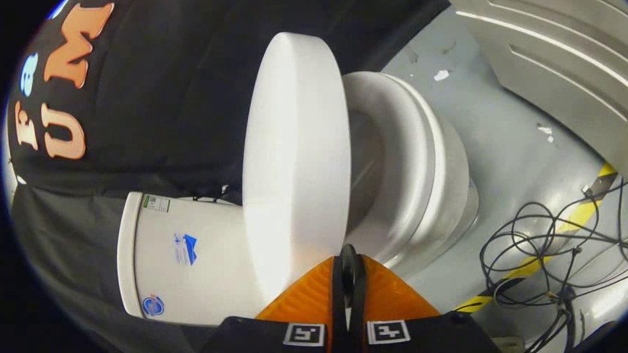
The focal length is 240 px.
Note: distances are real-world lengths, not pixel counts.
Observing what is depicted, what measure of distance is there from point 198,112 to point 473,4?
3.163ft

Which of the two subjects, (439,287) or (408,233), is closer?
(408,233)

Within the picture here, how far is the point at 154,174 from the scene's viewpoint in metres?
1.025

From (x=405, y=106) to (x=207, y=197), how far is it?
1.244 metres

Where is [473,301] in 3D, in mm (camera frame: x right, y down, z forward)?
(381, 374, 412)

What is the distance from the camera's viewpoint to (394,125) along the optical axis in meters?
0.250

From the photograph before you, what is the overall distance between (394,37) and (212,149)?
0.981 metres

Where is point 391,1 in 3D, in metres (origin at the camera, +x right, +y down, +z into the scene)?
(0.269, -0.781, 0.637)

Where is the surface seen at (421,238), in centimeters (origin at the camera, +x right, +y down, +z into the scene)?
(11.1, 7.7, 22.3)

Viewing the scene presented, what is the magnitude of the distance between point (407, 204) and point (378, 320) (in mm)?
160

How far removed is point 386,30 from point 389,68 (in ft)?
0.728

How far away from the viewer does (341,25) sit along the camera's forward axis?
70.6 centimetres

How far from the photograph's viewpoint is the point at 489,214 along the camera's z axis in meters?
0.476

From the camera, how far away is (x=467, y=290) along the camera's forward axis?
1.452 feet

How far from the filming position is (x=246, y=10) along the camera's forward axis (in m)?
0.579

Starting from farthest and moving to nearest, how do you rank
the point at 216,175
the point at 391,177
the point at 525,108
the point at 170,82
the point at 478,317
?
1. the point at 216,175
2. the point at 170,82
3. the point at 525,108
4. the point at 478,317
5. the point at 391,177

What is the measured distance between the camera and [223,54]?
69.6 centimetres

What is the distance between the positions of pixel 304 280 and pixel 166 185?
4.123 ft

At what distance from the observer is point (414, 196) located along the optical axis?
213 millimetres

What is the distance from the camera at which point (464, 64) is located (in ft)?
2.102

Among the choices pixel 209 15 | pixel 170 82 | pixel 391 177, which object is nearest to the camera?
pixel 391 177

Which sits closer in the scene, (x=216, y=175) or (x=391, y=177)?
(x=391, y=177)

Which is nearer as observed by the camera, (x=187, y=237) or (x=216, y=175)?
(x=187, y=237)
